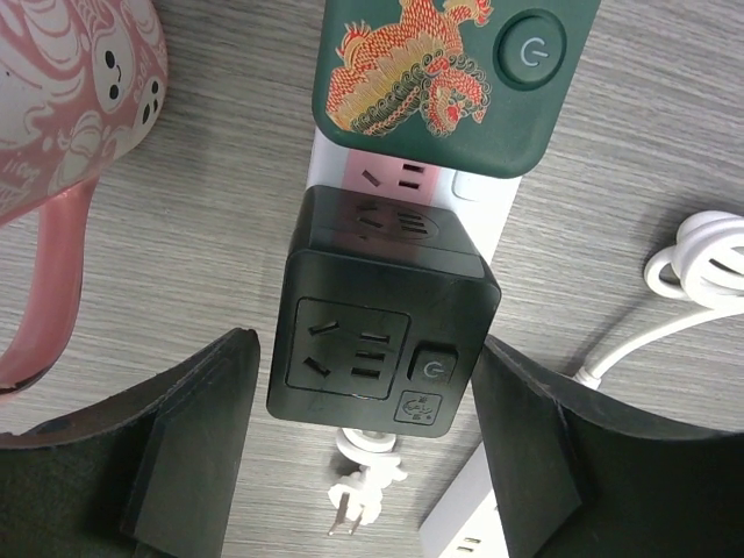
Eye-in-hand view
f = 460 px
**Question:** Does the green adapter at (448, 76) appear on the right-hand side relative to the gripper? Write 1 for yes and 0 for no.
**Answer:** 1

**Question:** Measure the sideways offset of the pink mug at (58, 105) from the jaws. I need it in cm. Count right as positive.
**Answer:** -6.6

**Question:** Relative to the gripper, how far over to the left or right is the white power strip at (488, 215)? I need it in cm. Positive means right.
**Answer:** 4.9

**Question:** Along the approach axis only, how far from the fingertips to the green adapter at (448, 76)? I need it in cm.
**Answer:** 1.4

**Question:** Robot, how far are your fingertips from the black cube adapter at (378, 314)? I need it in cm.
**Answer:** 3.2

